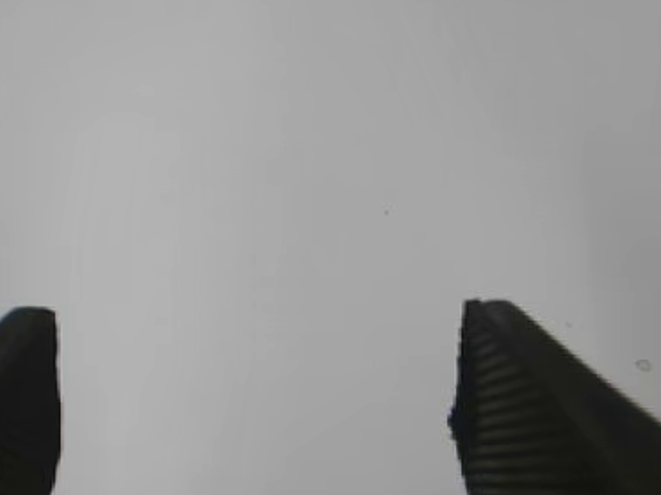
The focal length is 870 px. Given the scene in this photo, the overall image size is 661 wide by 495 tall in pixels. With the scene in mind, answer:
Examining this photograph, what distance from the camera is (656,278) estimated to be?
37.7 cm

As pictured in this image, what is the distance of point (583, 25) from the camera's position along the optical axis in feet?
1.442

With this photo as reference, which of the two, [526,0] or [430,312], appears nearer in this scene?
[430,312]

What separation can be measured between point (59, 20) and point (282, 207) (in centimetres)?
14.5

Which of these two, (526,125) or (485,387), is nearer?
(485,387)

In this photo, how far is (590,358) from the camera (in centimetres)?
35.5

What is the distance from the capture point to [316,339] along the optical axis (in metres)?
0.349

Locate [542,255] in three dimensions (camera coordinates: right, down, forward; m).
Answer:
(0.089, 0.003, 0.377)

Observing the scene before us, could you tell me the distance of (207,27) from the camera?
16.35 inches

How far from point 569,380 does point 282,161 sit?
0.970 feet

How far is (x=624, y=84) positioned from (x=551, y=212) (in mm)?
85

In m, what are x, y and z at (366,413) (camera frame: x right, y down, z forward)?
(0.013, 0.063, 0.338)

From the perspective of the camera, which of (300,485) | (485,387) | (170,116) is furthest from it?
(170,116)

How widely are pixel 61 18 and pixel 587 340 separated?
276mm

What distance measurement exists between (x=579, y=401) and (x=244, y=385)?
253 mm

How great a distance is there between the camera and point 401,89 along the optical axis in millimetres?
410

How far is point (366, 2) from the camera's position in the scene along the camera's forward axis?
43.2cm

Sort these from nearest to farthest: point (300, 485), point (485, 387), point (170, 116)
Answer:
1. point (485, 387)
2. point (300, 485)
3. point (170, 116)

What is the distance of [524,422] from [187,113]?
1.031 feet

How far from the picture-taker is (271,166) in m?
0.383

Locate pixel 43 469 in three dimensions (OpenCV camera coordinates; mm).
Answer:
(-36, 28, 111)

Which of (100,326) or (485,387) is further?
(100,326)

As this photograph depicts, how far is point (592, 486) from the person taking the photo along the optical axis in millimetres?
83
